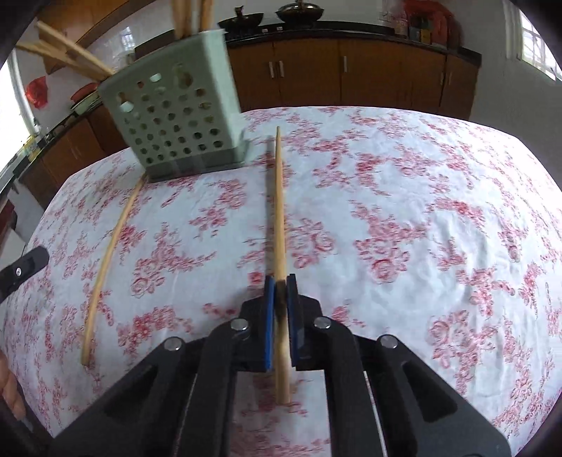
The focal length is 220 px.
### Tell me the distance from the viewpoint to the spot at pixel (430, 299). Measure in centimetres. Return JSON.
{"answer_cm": 10.8}

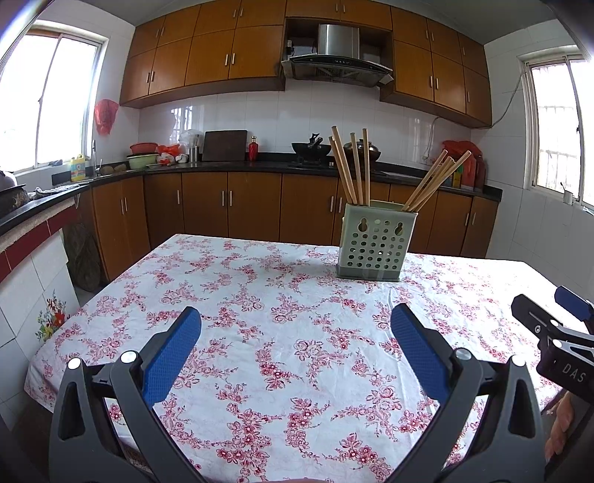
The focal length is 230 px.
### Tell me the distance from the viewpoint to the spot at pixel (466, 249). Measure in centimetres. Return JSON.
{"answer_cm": 159.6}

